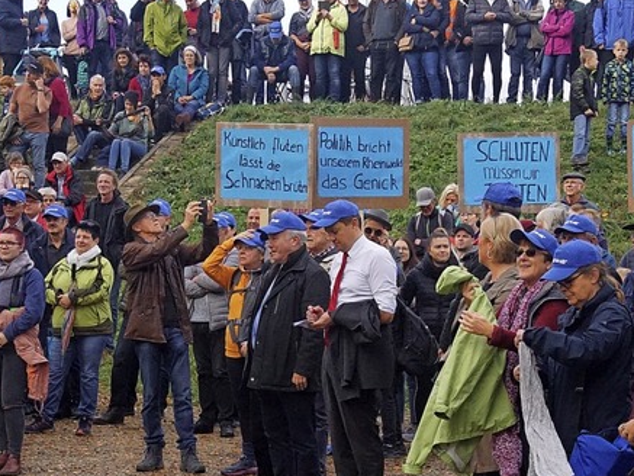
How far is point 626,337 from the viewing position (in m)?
6.97

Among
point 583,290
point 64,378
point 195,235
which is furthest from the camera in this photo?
point 195,235

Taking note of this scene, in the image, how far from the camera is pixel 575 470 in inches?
265

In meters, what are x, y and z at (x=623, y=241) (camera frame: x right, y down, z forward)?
(4.01, 0.05, 19.49)

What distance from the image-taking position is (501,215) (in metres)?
8.11

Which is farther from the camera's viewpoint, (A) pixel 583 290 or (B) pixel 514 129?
(B) pixel 514 129

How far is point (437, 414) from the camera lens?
7.90m

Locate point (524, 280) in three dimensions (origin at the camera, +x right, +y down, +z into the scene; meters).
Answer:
(1.07, 0.22, 7.68)

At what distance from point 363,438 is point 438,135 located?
1468cm

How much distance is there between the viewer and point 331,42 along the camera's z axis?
82.7ft

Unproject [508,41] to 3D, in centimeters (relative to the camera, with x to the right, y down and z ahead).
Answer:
(315, -323, 2457)

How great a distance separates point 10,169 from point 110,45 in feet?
24.2

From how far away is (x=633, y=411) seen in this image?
8.16 metres

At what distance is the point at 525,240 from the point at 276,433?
314 centimetres

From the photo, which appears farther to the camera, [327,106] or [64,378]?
[327,106]

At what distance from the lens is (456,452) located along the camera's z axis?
799 cm

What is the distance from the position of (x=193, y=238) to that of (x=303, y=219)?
974cm

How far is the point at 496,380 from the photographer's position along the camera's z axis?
7.87 m

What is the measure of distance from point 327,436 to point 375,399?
2.56m

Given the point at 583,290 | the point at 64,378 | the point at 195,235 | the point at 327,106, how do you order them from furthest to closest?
the point at 327,106
the point at 195,235
the point at 64,378
the point at 583,290

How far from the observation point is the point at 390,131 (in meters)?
14.5

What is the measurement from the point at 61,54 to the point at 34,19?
3.40 ft

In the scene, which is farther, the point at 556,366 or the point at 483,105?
the point at 483,105
